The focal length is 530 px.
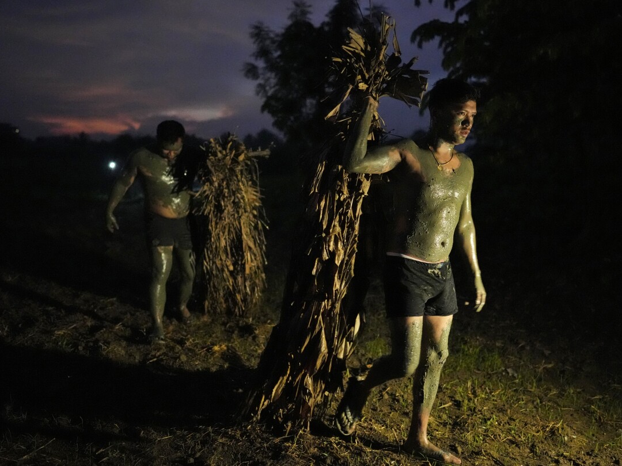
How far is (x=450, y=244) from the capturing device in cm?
306

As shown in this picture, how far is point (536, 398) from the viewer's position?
4.36 meters

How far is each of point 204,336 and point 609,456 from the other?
147 inches

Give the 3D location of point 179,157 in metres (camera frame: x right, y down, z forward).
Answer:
(-1.28, -0.74, 5.25)

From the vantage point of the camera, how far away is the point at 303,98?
42.5ft

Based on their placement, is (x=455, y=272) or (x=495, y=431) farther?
(x=455, y=272)

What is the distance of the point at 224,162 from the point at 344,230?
9.34ft

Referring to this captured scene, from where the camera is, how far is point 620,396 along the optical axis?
4509mm

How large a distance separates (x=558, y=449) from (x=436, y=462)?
39.6 inches

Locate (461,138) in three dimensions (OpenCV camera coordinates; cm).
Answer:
(84, -53, 289)

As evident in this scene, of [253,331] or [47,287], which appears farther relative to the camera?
[47,287]

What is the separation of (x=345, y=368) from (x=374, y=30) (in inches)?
81.7

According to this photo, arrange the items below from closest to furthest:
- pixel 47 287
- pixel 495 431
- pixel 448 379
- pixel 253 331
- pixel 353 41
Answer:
pixel 353 41 → pixel 495 431 → pixel 448 379 → pixel 253 331 → pixel 47 287

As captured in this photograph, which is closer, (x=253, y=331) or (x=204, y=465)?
(x=204, y=465)

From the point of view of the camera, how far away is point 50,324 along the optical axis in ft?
18.1

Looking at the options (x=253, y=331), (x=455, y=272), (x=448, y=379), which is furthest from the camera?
(x=455, y=272)

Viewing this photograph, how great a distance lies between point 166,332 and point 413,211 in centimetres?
345

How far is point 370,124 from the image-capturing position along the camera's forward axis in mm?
2852

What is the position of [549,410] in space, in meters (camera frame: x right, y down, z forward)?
(1.92, 1.43, 4.14)

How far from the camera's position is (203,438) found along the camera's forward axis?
3331 millimetres

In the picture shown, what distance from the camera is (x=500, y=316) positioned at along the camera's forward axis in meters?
6.53

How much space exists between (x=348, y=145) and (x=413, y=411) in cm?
168

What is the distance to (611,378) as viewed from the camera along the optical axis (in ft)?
15.9
